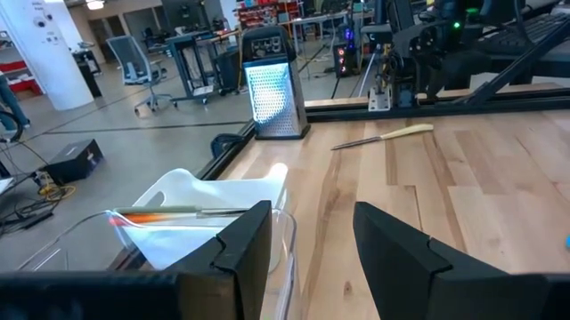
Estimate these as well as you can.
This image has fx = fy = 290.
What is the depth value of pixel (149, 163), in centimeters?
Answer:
Roughly 283.0 centimeters.
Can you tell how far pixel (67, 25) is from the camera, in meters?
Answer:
Roughly 4.855 meters.
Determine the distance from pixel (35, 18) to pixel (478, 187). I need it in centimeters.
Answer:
Roughly 610.1 centimeters.
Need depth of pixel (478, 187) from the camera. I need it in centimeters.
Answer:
Roughly 41.6 centimeters.
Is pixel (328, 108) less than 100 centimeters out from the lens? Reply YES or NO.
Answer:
YES.
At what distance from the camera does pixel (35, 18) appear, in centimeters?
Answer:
Roughly 433.9 centimeters.
